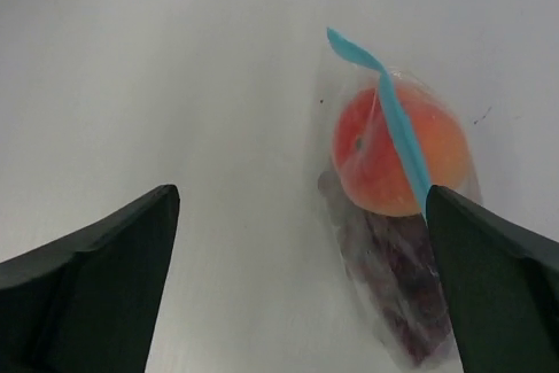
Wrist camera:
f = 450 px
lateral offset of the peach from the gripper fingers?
Seen from the wrist camera, the peach is offset from the fingertips by 0.037 meters to the right.
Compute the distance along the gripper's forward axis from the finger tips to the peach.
Measured along the approach axis, the fingertips are short of the peach by 0.076 meters.
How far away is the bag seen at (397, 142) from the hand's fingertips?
Distance from the fingertips to the bag: 0.110 meters.
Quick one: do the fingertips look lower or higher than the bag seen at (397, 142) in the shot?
In the shot, the fingertips appear lower than the bag seen at (397, 142).
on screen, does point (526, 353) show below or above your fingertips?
In the photo, point (526, 353) is below the fingertips.
